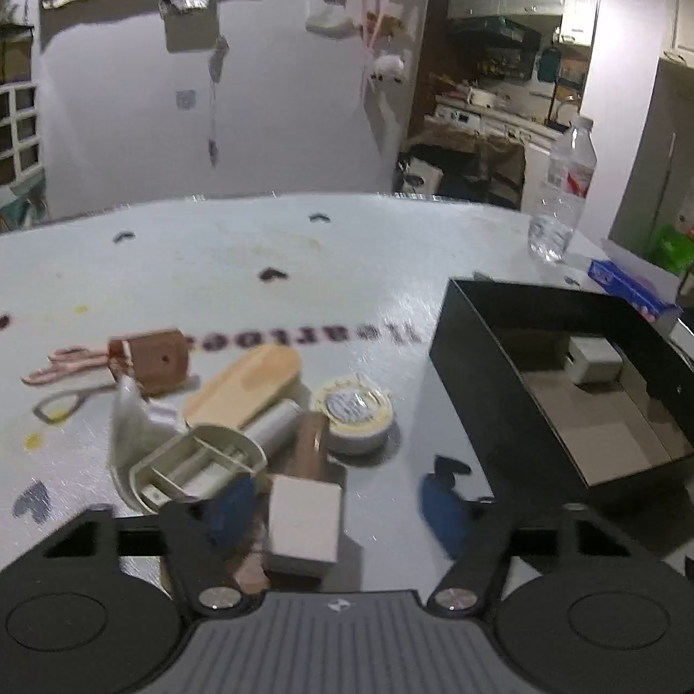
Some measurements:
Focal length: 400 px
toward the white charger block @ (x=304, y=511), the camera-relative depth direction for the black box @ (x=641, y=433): closer
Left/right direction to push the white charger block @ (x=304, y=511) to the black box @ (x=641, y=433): right.
